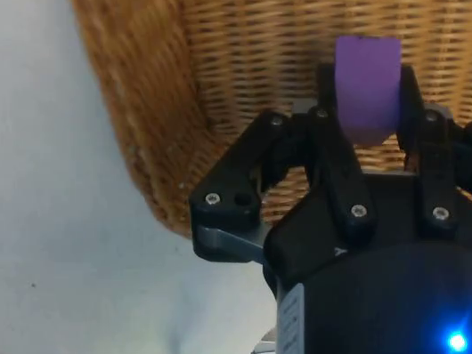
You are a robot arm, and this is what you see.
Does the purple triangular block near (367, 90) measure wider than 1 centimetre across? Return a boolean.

True

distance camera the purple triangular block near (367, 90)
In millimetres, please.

The depth is 207 millimetres.

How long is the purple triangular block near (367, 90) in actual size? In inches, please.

close to 1.6 inches

